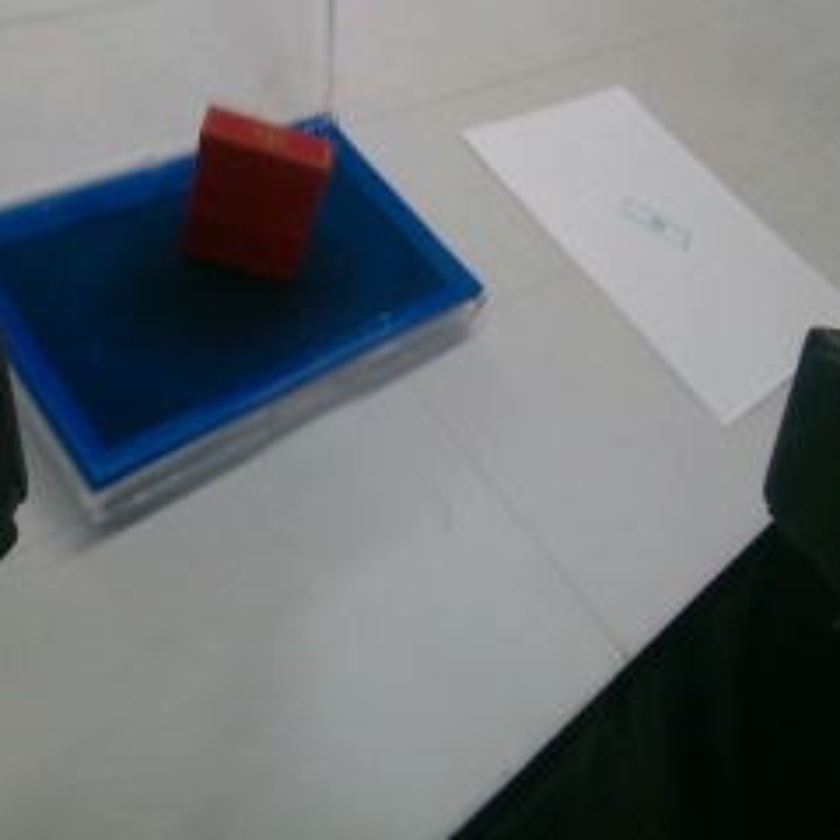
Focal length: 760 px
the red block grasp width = 3.0cm.
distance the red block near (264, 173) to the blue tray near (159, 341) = 5.0cm.
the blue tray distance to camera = 19.5cm.
